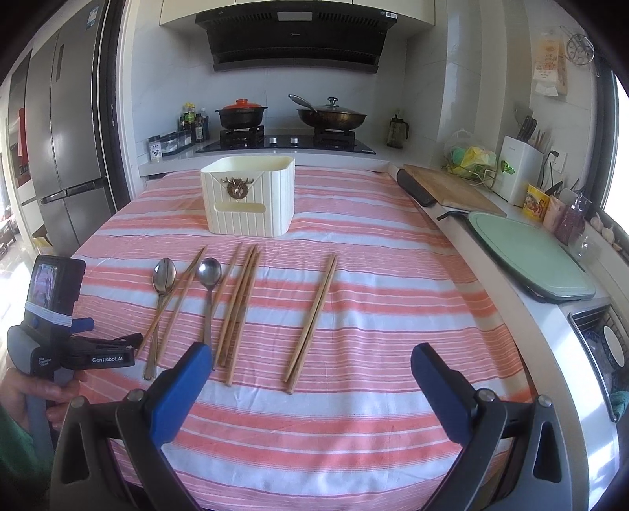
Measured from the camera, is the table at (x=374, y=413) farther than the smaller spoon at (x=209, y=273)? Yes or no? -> No
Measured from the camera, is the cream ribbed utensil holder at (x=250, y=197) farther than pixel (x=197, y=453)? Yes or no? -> Yes
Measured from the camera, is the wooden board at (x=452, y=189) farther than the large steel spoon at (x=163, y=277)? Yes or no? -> Yes
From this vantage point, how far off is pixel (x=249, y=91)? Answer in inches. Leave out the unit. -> 41.8
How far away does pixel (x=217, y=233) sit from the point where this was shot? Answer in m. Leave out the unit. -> 0.440
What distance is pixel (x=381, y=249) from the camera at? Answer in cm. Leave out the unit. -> 42.0
